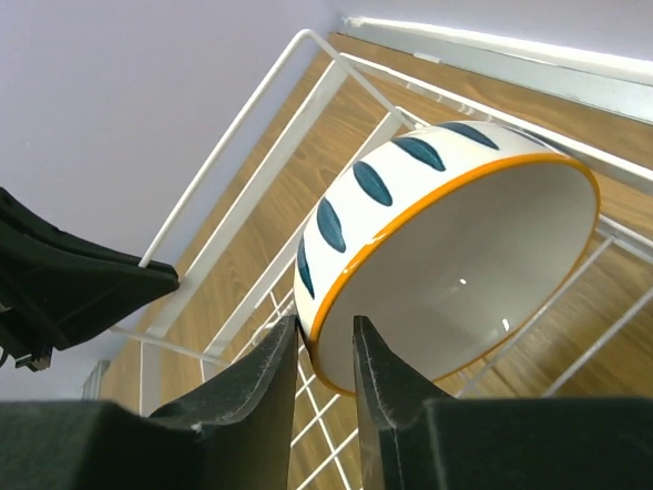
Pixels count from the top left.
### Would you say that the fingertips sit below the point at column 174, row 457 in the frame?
No.

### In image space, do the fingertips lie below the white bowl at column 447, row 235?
Yes.

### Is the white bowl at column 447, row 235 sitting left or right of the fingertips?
Right, as far as I can tell.

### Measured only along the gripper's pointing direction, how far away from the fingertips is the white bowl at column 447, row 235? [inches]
I'd say 1.8 inches.

